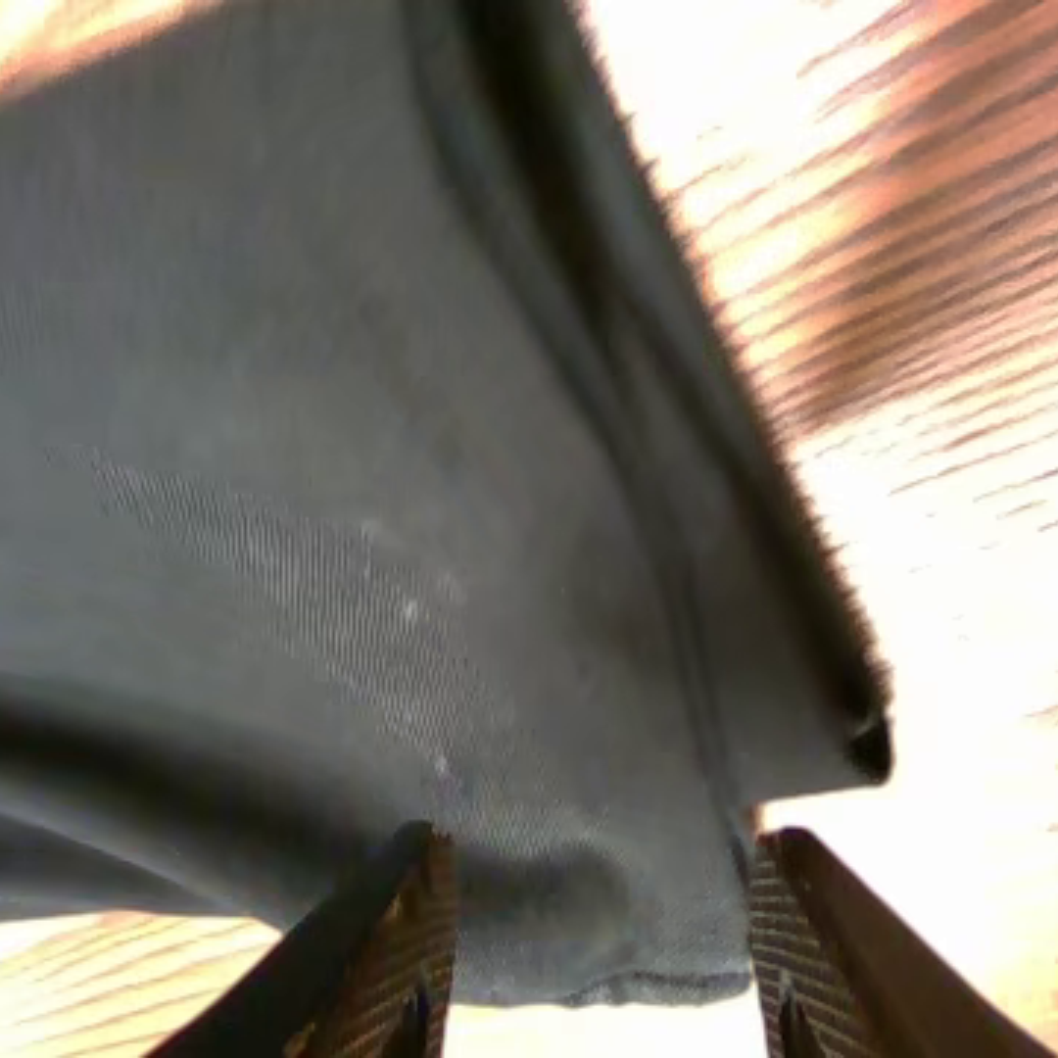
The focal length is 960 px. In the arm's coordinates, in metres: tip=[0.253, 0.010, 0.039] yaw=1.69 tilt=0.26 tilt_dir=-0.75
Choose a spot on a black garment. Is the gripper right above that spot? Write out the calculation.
Black garment: at (239, 539)
Where the gripper would land: (669, 590)
Offset right in the image ≈ -0.065 m
Offset up in the image ≈ 0.000 m
Image right, in the arm's axes = (cos(yaw), sin(yaw)) = (cos(1.69), sin(1.69)) = (-0.119, 0.993)
Image up, in the arm's axes = (-sin(yaw), cos(yaw)) = (-0.993, -0.119)
Move = offset right × image right + offset up × image up = -0.065 × (-0.119, 0.993) + 0.000 × (-0.993, -0.119) = (0.008, -0.065) m
Target = tip + move = (0.253, 0.010) + (0.008, -0.065) = (0.261, -0.055) m
Distance to move = √(0.008² + (-0.065)²) = 0.065 m
Lined up (within 0.02 m)? 0.065 ≥ 0.02, so no
